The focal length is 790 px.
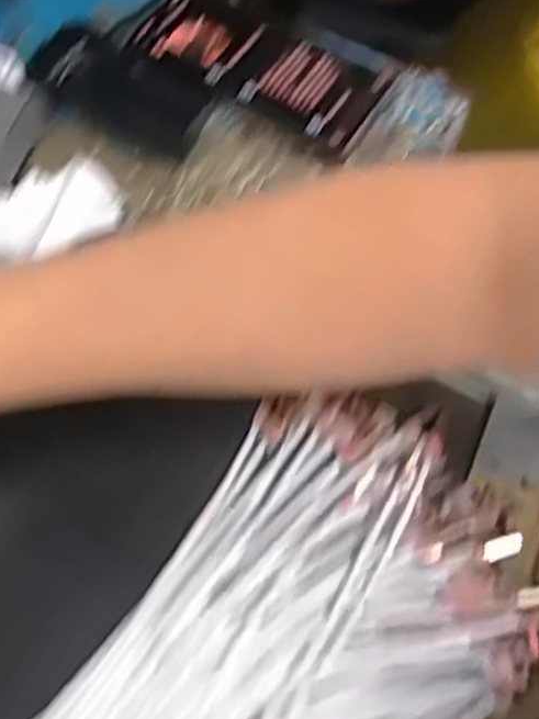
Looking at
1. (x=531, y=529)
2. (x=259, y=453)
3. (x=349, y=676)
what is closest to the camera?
(x=349, y=676)

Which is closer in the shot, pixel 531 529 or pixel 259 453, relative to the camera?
pixel 259 453

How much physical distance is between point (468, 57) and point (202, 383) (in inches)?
50.17

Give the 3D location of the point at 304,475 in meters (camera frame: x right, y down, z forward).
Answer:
(0.017, 0.054, 0.382)

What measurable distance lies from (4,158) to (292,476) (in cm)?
22.1

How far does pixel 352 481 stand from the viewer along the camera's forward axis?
37.8 cm

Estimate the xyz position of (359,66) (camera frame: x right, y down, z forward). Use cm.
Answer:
(5.9, -19.0, 49.7)

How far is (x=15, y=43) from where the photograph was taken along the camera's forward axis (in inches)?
18.47

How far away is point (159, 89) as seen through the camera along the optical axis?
45.7 cm

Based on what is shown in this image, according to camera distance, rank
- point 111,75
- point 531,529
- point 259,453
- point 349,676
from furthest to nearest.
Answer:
1. point 531,529
2. point 111,75
3. point 259,453
4. point 349,676

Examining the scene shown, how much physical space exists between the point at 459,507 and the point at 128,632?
15.9cm

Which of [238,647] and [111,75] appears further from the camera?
[111,75]

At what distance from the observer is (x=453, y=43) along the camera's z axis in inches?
57.06

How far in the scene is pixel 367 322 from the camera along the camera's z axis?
0.32 metres

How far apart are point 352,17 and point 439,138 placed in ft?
3.53

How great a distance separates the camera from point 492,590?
36.0 cm

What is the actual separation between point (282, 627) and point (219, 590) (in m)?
0.03

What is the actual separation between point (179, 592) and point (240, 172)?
0.23 metres

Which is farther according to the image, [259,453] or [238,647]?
[259,453]

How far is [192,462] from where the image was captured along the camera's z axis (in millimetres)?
397

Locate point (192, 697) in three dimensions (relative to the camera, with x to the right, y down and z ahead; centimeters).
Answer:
(-3.2, 13.8, 34.5)

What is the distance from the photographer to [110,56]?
464 mm

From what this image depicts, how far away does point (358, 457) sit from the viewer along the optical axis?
0.38 metres
